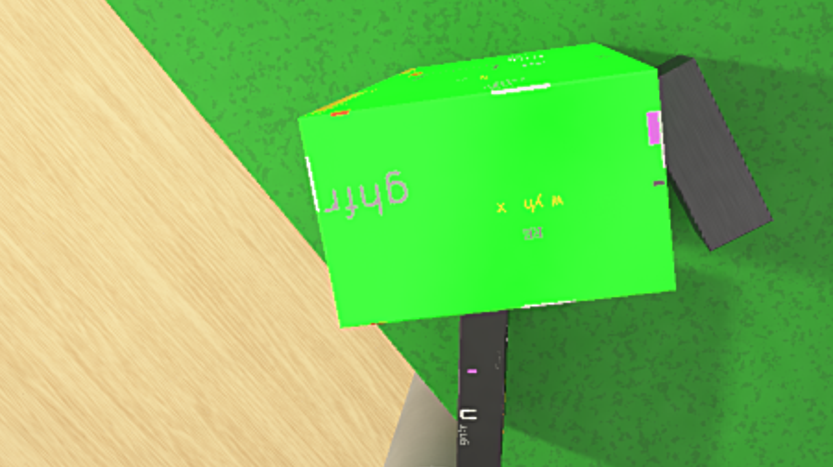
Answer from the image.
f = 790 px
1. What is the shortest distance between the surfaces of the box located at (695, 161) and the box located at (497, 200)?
approximately 12 mm
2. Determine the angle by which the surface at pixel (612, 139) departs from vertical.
approximately 90 deg
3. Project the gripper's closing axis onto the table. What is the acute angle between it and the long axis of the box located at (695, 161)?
approximately 61 deg
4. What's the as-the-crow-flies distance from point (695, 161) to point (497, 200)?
approximately 215 mm
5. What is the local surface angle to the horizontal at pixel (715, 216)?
approximately 0 deg
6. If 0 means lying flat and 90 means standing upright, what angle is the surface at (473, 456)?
approximately 0 deg
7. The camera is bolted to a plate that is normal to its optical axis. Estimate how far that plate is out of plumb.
approximately 73 deg
